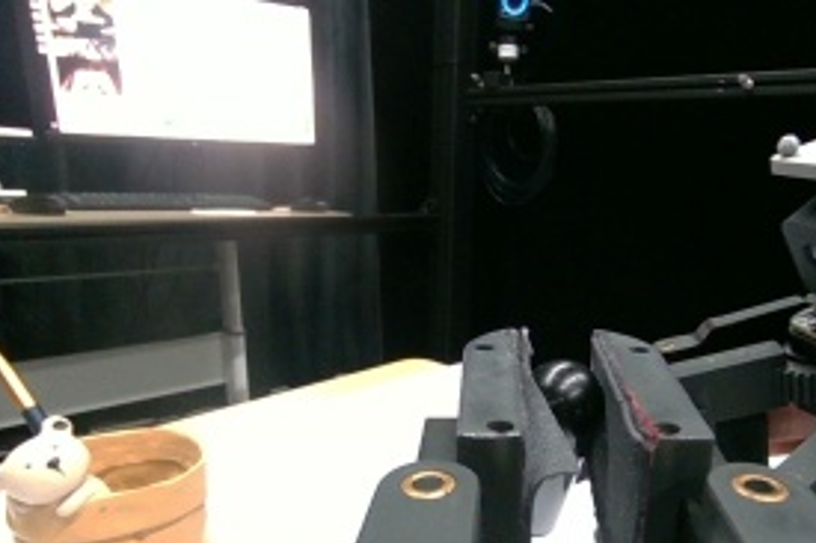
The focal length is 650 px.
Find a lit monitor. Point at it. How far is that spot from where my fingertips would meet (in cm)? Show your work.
Where the fingertips would meet: pixel (548, 399), depth ~ 11.4 cm
Lit monitor: pixel (176, 69), depth ~ 160.9 cm
Forward = object depth - fingertip depth = 160.9 - 11.4 = 149.5 cm
Right of the fingertips ~ -80.9 cm
Down from the fingertips ~ -73.1 cm
Total distance = sqrt(forward**2 + right**2 + down**2) = sqrt(149.5**2 + (-80.9)**2 + (-73.1)**2) = 185.0 cm
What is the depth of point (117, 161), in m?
1.666
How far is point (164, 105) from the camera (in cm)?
161.6
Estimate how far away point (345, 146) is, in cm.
217.8
